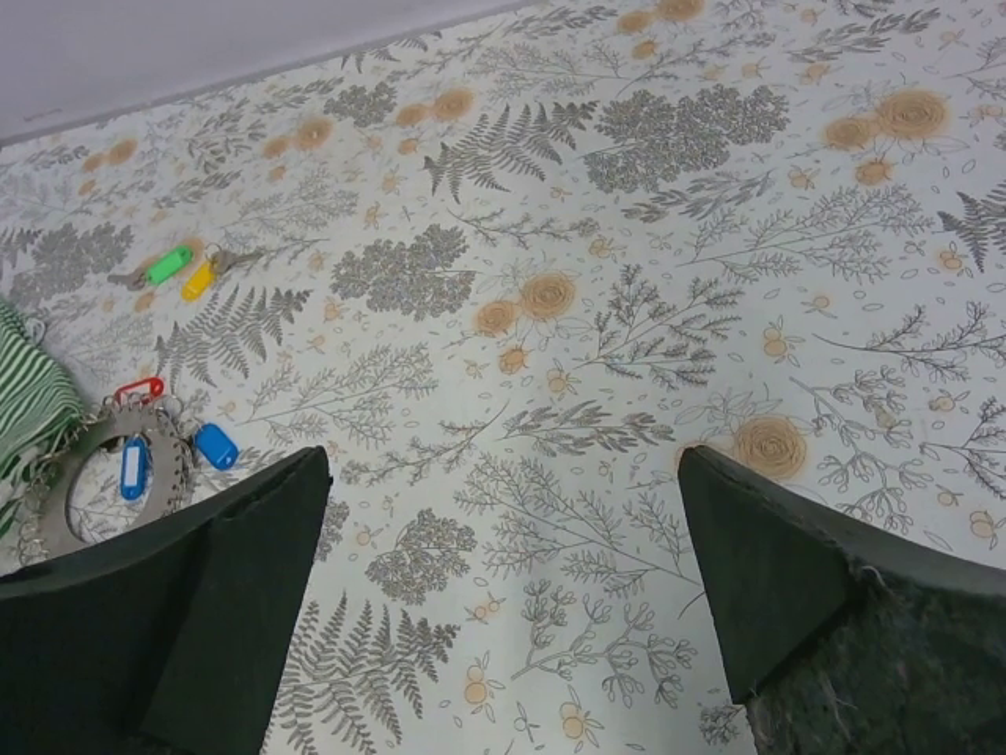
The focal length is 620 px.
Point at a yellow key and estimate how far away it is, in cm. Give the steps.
Location: (197, 283)
Endpoints: (184, 299), (212, 267)
Span in the image = sqrt((212 - 184)**2 + (299 - 267)**2) = 43 px
Real span ~ 3.8 cm
Depth = focal length * real span / span in the image = 620 * 3.8 / 43 = 54.8 cm
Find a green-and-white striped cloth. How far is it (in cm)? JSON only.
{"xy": [40, 401], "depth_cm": 52.7}
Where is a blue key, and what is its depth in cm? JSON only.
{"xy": [214, 444], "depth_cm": 47.1}
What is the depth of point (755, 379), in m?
0.38
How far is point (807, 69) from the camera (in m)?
0.46
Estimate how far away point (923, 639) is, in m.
0.06
